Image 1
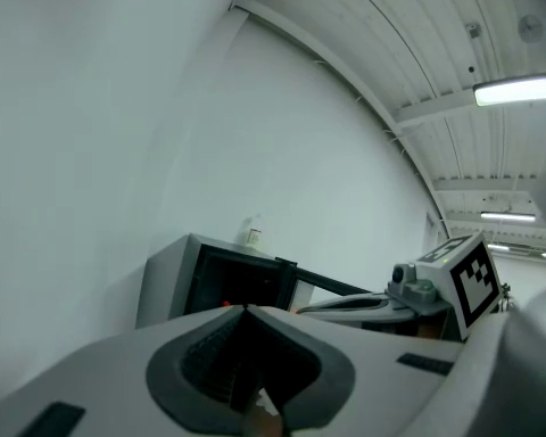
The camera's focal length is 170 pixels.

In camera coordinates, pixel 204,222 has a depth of 0.85 metres.
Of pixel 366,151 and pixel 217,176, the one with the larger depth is pixel 366,151.
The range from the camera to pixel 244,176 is 0.97 metres.
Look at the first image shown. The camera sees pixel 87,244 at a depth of 0.41 metres.
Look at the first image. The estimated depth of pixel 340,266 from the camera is 1.46 metres.
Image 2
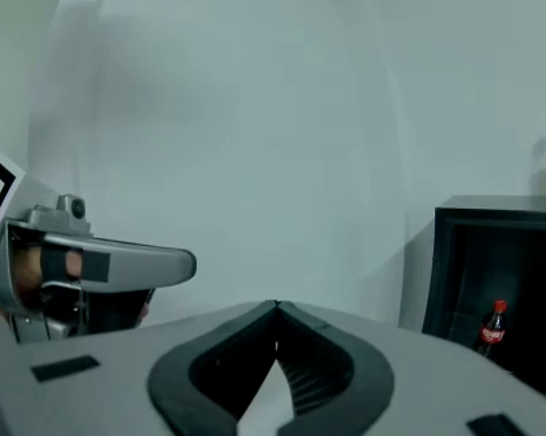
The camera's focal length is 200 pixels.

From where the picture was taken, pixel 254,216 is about 0.51 metres away.
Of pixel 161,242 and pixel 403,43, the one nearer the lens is pixel 161,242.
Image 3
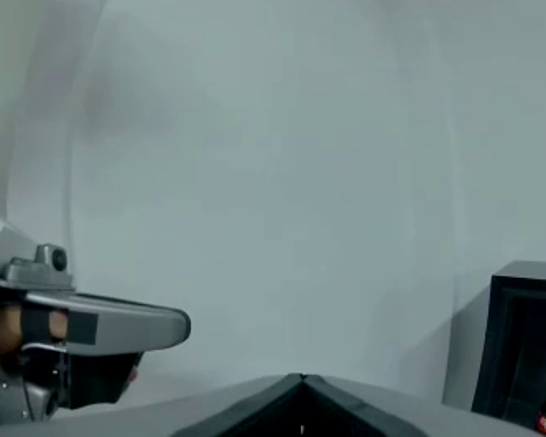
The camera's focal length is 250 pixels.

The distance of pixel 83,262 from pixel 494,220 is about 1.01 metres.
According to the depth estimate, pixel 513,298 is 0.30 metres from the camera.
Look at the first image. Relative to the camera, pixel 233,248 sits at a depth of 0.65 metres.
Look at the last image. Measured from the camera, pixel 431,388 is 0.63 metres away.
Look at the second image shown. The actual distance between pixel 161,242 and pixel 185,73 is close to 0.39 metres.
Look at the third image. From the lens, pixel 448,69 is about 0.72 metres away.
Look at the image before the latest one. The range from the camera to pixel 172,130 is 0.39 metres.
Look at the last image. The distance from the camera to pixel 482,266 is 0.61 metres.
